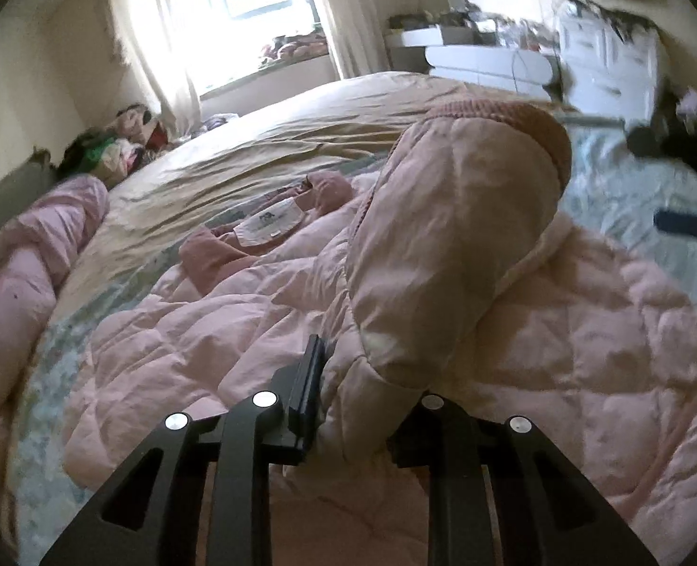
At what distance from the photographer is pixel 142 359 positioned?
0.184m

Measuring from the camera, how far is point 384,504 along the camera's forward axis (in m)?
0.124

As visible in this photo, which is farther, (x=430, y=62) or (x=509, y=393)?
(x=430, y=62)

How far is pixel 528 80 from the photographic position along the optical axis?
3.323ft

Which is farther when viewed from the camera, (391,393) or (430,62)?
(430,62)

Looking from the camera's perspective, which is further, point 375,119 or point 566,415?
point 375,119

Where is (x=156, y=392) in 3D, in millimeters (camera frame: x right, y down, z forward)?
(-126, 73, 151)

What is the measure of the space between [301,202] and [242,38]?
308.7 cm

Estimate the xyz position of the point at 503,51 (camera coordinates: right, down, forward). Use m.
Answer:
(0.854, -1.265, 1.045)

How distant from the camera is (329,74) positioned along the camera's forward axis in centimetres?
216.4

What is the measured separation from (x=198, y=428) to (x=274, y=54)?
2953 mm

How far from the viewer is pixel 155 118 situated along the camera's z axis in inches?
65.92

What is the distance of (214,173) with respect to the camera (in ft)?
2.186

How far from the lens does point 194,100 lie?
1.783 meters

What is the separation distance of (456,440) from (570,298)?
18.5 centimetres

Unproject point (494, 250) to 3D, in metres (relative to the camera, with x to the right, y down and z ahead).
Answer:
(0.034, -0.008, 0.062)

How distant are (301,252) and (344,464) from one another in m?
0.199

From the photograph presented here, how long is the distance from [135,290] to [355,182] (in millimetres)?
387

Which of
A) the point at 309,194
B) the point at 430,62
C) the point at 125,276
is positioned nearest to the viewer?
the point at 309,194

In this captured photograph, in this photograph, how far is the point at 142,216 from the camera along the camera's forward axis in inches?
25.63

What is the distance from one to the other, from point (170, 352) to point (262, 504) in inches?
6.82

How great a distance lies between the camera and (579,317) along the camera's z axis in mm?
162

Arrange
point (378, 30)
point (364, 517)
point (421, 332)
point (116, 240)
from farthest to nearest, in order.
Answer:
point (378, 30) → point (116, 240) → point (364, 517) → point (421, 332)
